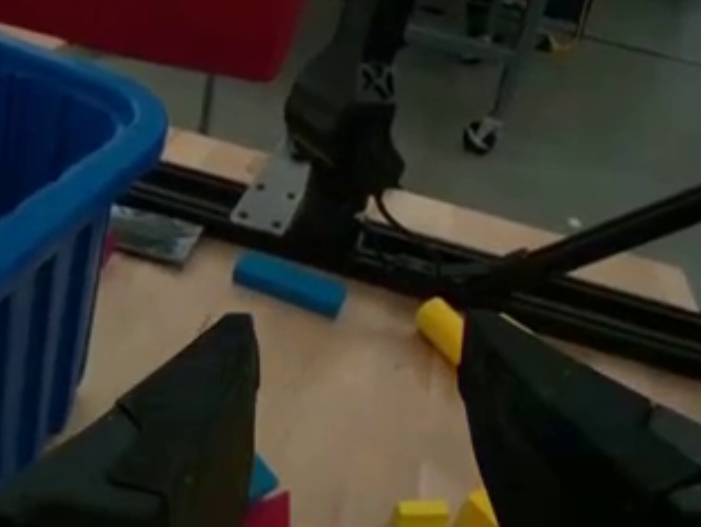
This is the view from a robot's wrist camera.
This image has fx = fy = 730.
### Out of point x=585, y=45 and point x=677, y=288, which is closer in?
Should be point x=677, y=288.

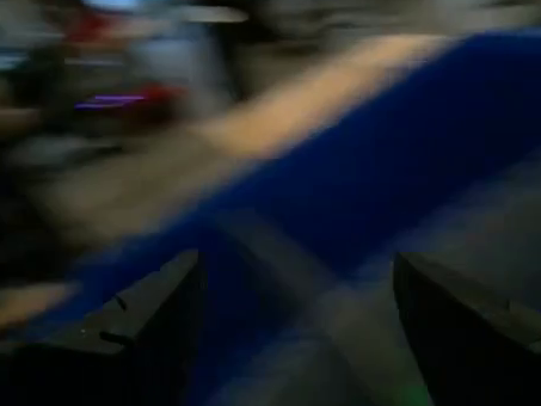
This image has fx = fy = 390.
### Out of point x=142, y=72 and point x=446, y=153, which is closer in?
Should be point x=446, y=153.

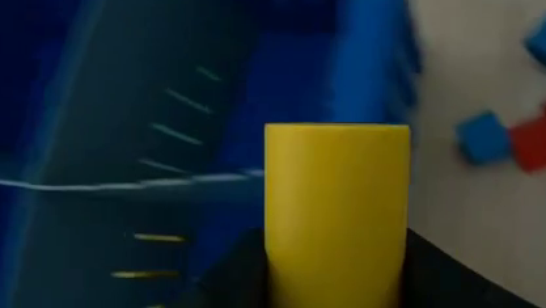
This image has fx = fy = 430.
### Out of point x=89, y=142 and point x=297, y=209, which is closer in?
Should be point x=297, y=209.

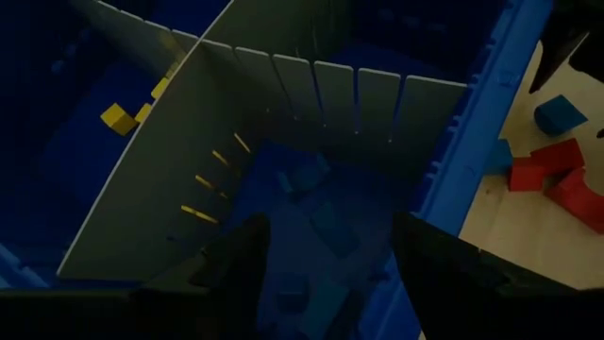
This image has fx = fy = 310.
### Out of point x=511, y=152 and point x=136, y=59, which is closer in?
Should be point x=511, y=152.

